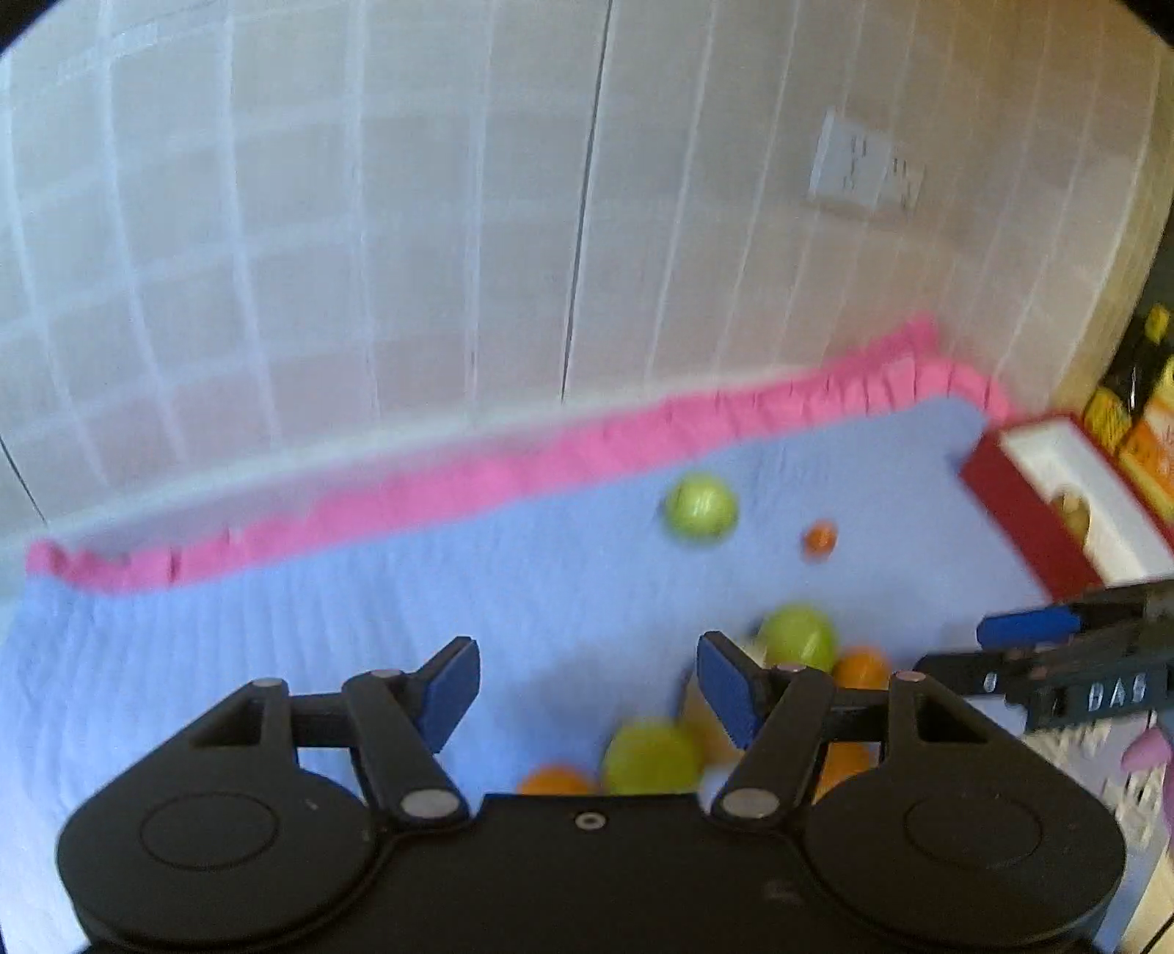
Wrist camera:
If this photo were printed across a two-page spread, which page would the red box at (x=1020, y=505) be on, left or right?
right

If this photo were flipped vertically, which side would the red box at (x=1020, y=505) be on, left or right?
right

